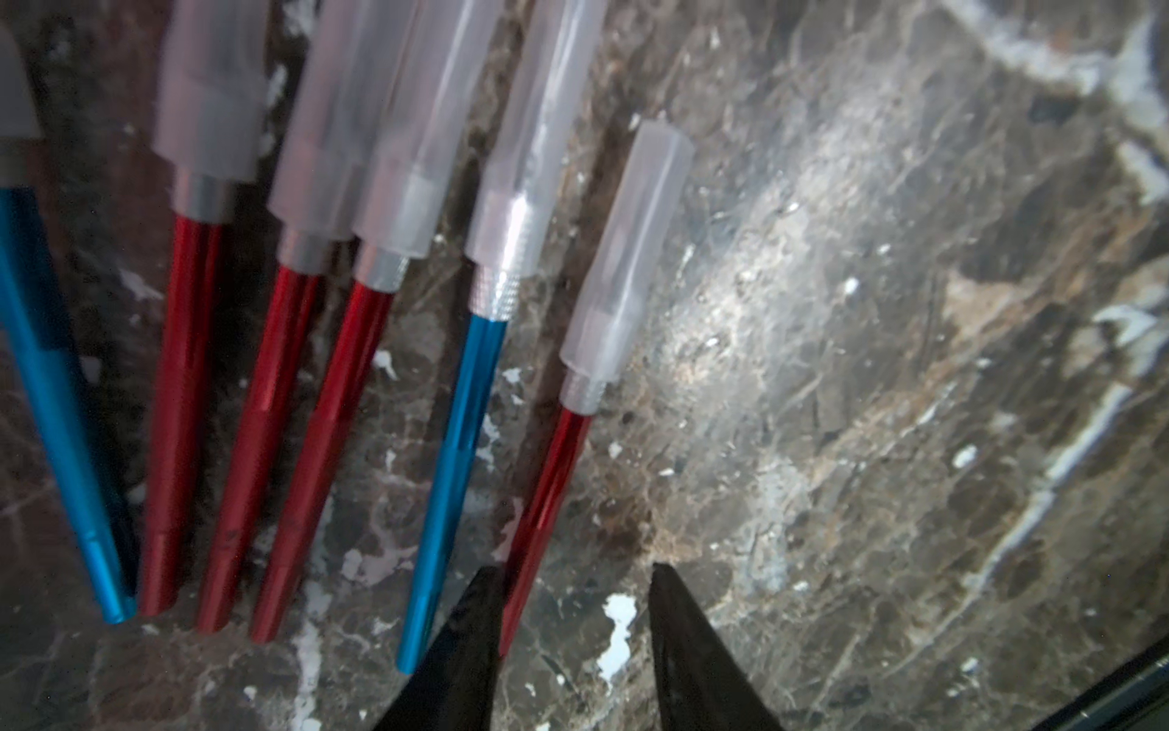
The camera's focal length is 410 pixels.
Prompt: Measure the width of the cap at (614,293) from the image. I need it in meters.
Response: 0.011 meters

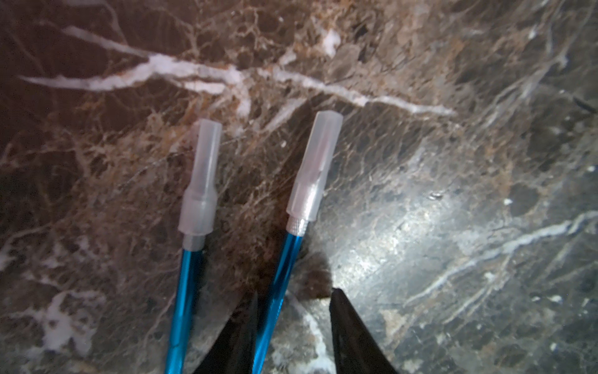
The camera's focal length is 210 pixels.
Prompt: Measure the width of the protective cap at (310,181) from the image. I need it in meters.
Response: 0.012 meters

